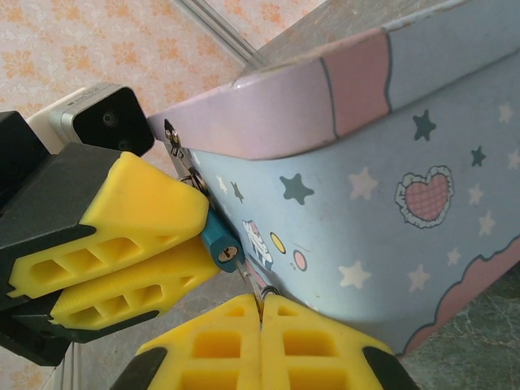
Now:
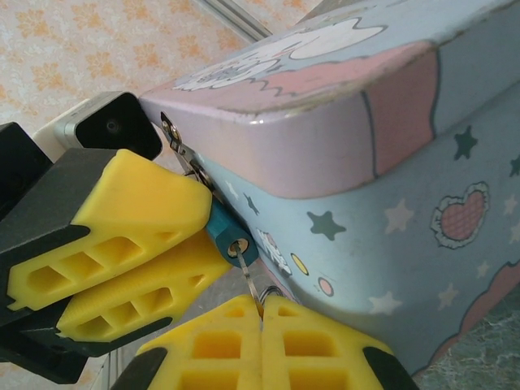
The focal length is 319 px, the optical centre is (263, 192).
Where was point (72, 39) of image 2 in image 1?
[49, 29]
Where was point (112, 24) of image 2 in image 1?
[92, 19]
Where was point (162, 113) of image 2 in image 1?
moved
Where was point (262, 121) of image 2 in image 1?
moved
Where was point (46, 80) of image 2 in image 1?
[17, 67]
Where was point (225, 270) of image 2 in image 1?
moved
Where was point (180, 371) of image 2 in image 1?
on the gripper
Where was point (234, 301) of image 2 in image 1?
on the gripper
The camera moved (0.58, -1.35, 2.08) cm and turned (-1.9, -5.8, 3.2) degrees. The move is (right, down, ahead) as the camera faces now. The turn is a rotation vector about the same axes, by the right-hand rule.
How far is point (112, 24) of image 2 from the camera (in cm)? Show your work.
Same point in image 1: (92, 19)
Lens distortion: small
Corrected for the turn = (92, 19) rotated by (1.9, 5.8, -3.2) degrees = (120, 23)
Disparity in x = 120 - 112 = 8 px, too small to triangulate
Depth ≈ 63.5 cm
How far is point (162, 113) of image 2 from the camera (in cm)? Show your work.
Same point in image 1: it moved, so can't triangulate
Depth ≈ 12.1 cm
